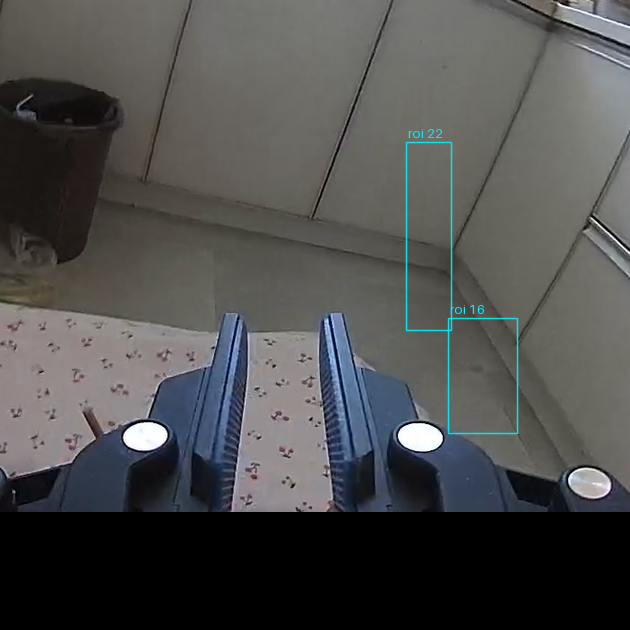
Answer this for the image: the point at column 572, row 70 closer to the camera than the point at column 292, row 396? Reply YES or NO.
NO
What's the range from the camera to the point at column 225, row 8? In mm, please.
1016 mm
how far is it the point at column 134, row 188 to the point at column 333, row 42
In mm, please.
549 mm
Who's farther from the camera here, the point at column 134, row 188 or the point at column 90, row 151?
the point at column 134, row 188
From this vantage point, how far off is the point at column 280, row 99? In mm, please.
1144 mm
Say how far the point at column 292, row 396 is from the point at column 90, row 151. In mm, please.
591 mm
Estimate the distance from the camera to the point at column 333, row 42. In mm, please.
1094 mm
